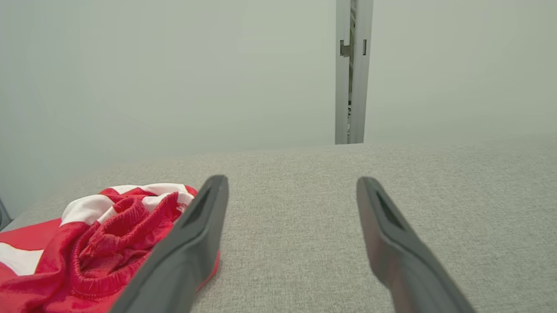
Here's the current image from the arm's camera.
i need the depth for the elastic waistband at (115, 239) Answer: The depth is 0.24 m.
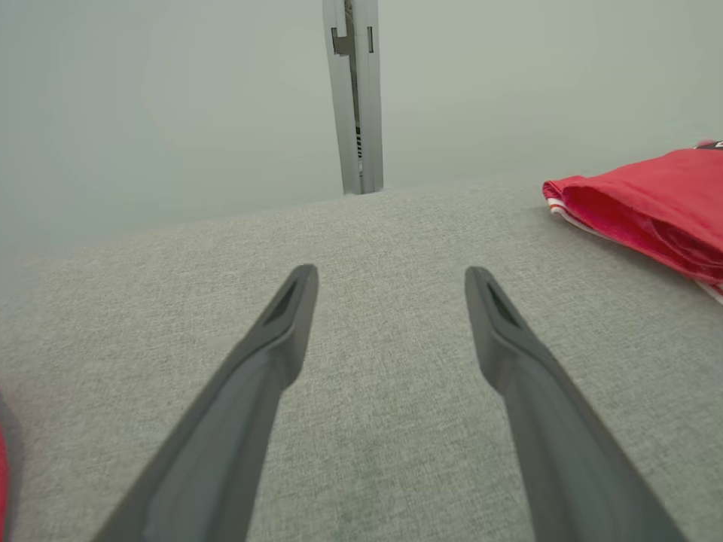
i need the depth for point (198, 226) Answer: The depth is 0.34 m.
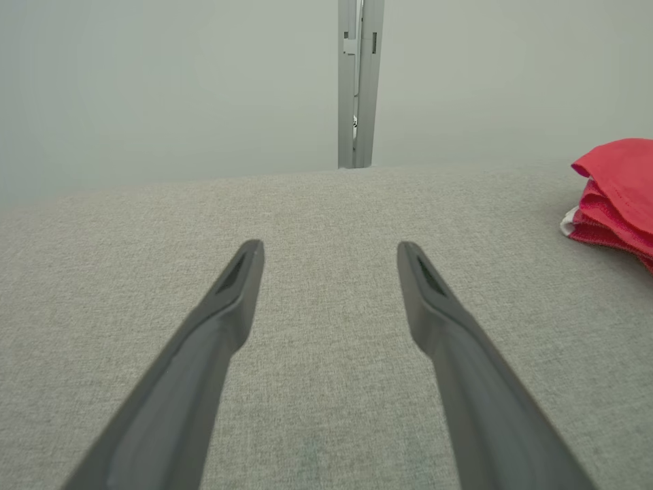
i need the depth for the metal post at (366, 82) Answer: The depth is 0.64 m.
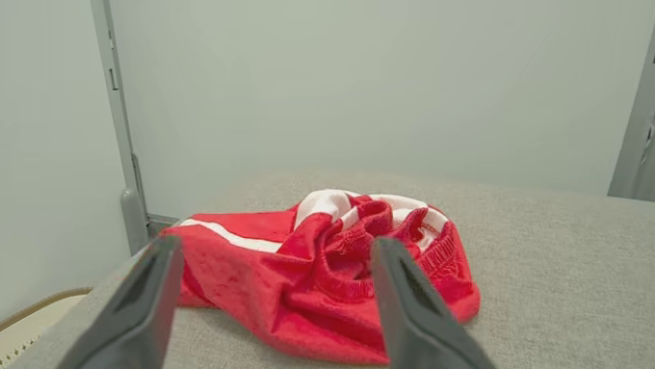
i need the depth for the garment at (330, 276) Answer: The depth is 0.31 m.
